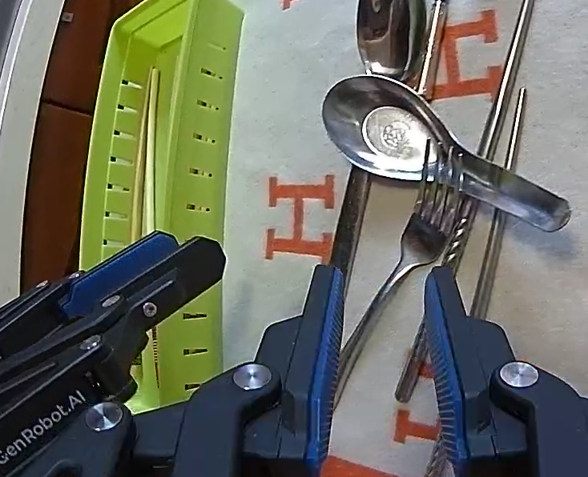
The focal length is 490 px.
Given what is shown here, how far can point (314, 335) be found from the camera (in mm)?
98

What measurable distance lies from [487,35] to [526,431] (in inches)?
6.96

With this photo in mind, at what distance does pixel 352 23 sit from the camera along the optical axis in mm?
241

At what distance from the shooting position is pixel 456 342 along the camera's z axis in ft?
0.30

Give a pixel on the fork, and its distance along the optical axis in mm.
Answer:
(424, 222), 205 mm

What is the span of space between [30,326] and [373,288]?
0.508 feet

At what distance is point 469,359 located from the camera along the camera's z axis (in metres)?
0.09

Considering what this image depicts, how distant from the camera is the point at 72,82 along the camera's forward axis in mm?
466

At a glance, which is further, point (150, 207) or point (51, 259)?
point (51, 259)

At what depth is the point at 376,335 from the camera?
0.22 m

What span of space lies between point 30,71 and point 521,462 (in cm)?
49.2

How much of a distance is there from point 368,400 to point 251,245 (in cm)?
11.0

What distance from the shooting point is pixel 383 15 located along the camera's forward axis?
0.21 meters

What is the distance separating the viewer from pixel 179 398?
264mm

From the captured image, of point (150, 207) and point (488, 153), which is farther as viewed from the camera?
point (150, 207)

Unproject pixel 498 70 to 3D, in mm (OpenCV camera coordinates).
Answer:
(85, -70, 185)

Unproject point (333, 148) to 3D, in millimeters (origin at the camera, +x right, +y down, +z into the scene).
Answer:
(20, -45, 243)

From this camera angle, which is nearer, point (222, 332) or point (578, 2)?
point (578, 2)
